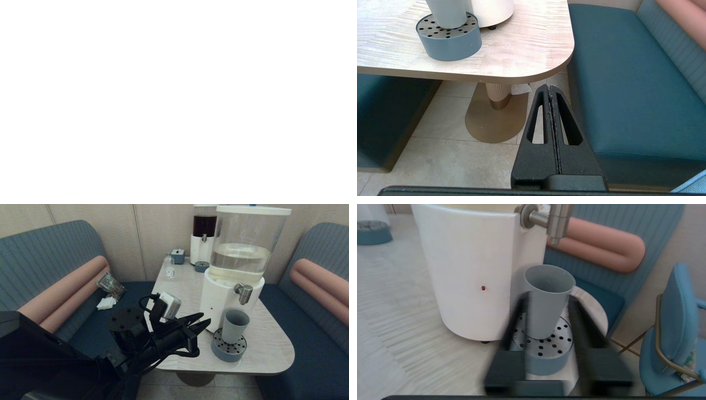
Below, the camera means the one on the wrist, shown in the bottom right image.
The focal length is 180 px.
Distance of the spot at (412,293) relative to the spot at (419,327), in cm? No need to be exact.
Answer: 14 centimeters
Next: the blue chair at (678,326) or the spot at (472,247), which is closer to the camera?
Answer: the spot at (472,247)
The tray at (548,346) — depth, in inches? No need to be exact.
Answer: 12 inches
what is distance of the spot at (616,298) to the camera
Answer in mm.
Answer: 1137 millimeters
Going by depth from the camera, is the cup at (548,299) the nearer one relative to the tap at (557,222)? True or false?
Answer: false
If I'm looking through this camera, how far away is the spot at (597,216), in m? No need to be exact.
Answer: 1.00 meters
